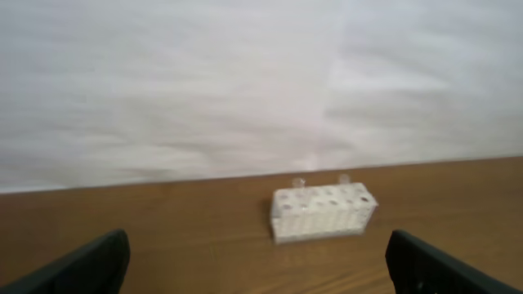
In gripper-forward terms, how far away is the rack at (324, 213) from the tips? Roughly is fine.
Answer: 30 cm
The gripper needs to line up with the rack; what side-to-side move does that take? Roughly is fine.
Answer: 10 cm to the right
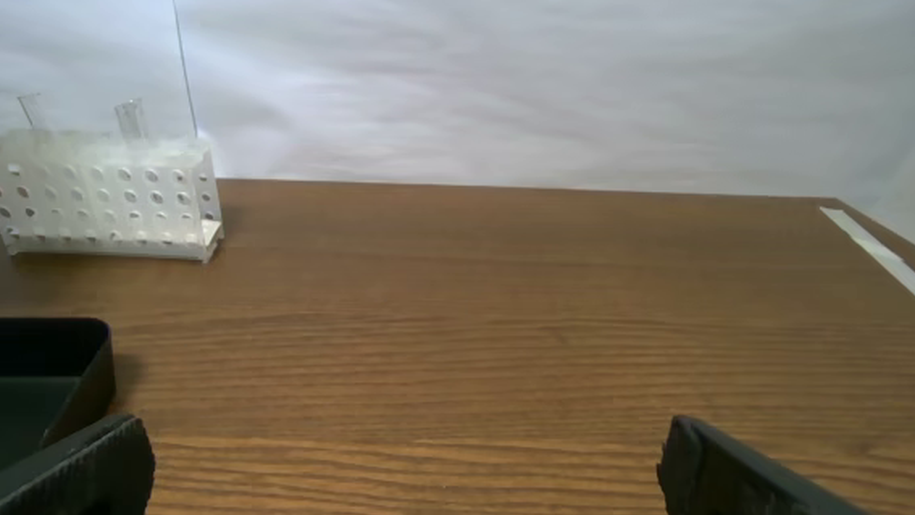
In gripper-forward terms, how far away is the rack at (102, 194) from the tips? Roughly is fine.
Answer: 34 cm
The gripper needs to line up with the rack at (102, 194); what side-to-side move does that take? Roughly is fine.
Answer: 25 cm to the left
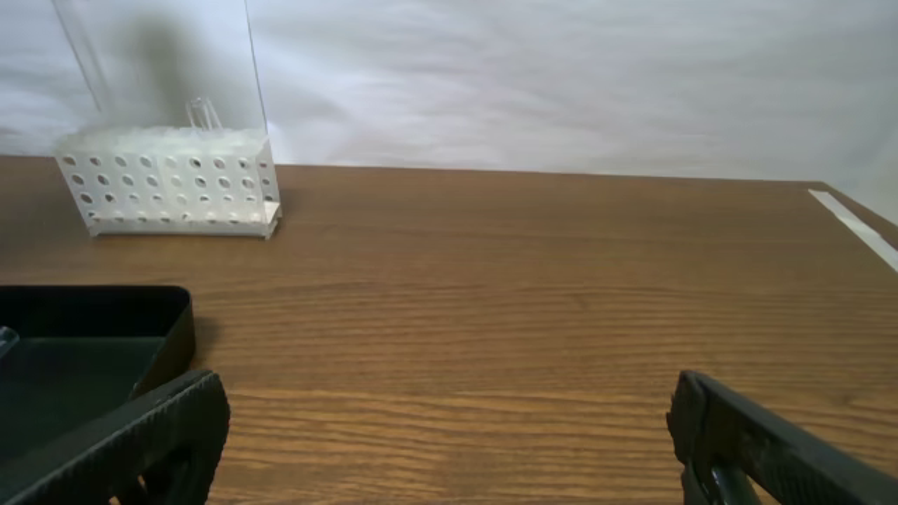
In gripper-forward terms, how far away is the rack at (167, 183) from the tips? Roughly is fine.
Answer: 34 cm
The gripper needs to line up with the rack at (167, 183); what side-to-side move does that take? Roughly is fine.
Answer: 27 cm to the left
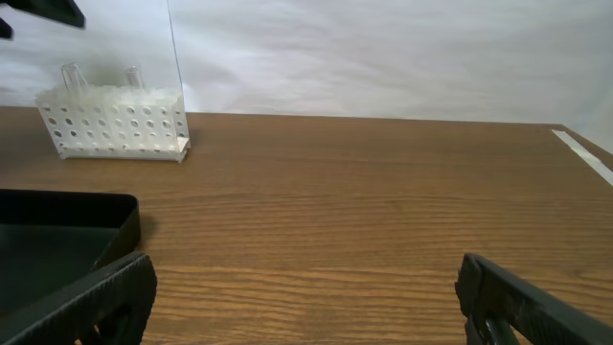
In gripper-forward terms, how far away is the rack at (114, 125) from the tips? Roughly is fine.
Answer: 34 cm
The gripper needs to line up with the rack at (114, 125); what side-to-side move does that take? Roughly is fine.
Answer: 27 cm to the left
